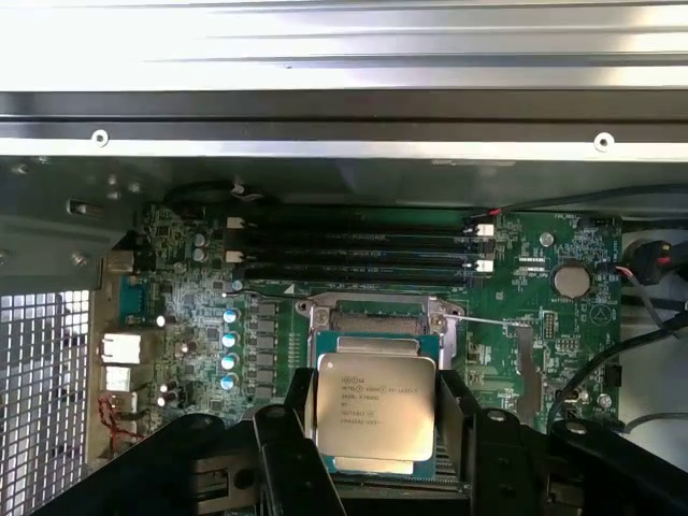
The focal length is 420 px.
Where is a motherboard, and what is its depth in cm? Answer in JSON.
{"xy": [240, 287], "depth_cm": 26.2}
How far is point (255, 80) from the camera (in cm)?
29.3
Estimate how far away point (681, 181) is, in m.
0.164
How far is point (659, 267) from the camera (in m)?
0.216
